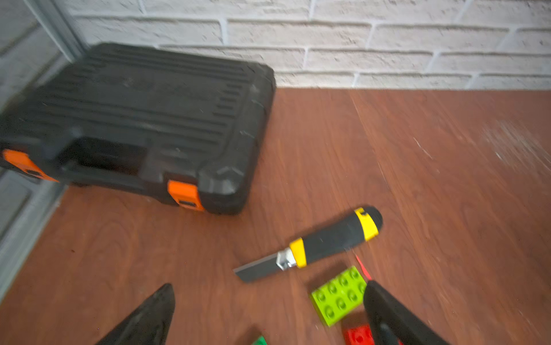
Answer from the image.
Query: I need the length of the lime oblong brick at (338, 295).
Result: 2.6 inches
Query: Distance of the lime oblong brick at (338, 295) from the lens?
Result: 8.6 inches
